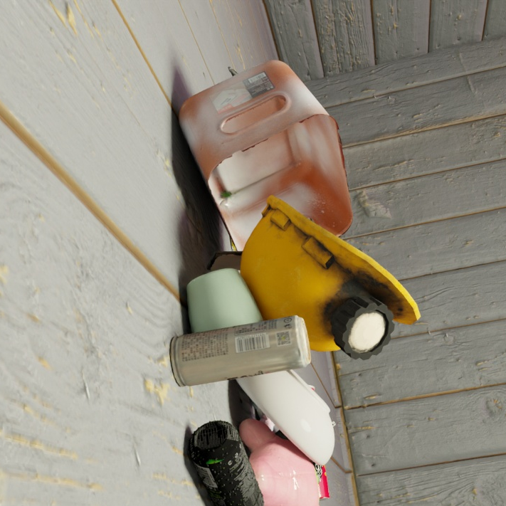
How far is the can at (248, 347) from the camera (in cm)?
66.6
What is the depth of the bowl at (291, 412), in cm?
92.4
